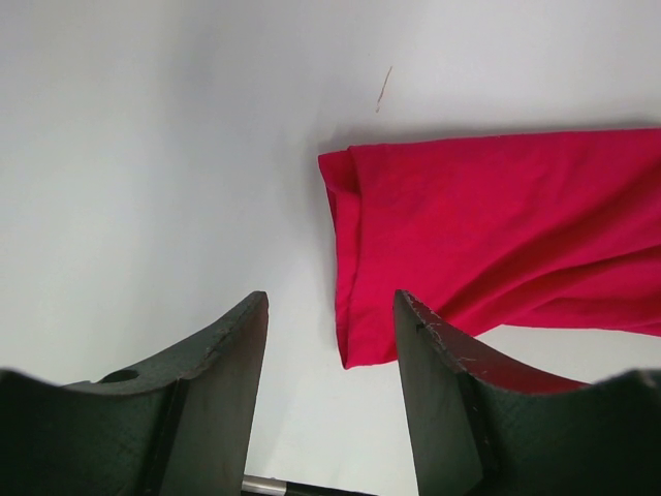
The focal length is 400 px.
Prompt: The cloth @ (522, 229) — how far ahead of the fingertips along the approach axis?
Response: The cloth is 8.7cm ahead.

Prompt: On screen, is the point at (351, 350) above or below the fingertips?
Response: The point at (351, 350) appears below the fingertips in the image.

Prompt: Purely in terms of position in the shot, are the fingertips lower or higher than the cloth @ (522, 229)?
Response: The fingertips are lower in the shot.

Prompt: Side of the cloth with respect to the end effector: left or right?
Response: I'm going with right.

